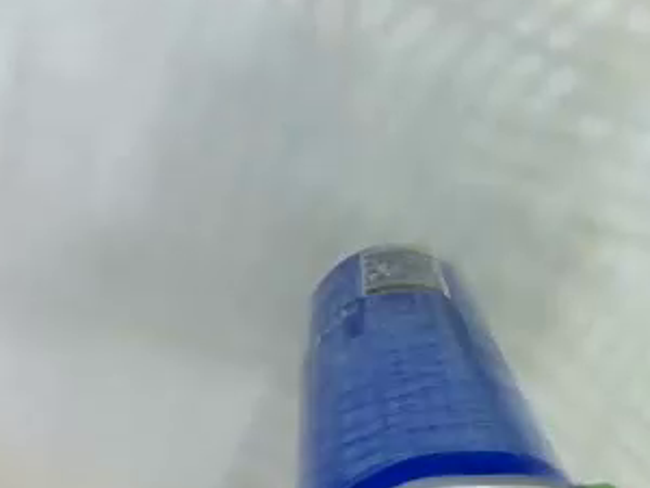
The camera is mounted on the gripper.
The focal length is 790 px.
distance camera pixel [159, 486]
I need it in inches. Roughly 10.1 inches from the viewpoint.
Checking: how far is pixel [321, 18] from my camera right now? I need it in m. It's roughly 0.222 meters from the lens.
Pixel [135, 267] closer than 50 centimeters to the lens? yes
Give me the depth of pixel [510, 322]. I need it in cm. I'd say 24.4 centimeters.
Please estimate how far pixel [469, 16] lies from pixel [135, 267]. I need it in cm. Roughly 12.5 centimeters.
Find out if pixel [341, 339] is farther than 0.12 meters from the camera yes
